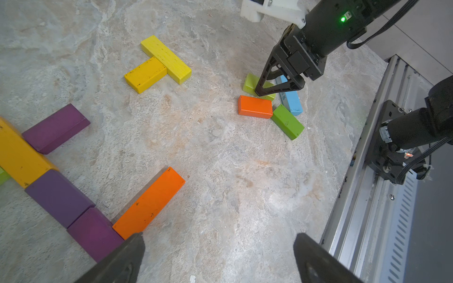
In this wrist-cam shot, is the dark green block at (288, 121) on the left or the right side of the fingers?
right
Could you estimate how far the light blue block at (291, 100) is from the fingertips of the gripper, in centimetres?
27.6
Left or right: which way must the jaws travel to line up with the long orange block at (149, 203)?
left
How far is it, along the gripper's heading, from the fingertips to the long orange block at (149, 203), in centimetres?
7.7
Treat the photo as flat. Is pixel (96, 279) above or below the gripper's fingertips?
below
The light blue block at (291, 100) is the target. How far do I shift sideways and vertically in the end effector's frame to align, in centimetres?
13.5 to the right, then 2.9 up
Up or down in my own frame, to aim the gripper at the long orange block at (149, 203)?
down
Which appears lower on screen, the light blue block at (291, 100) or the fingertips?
the fingertips
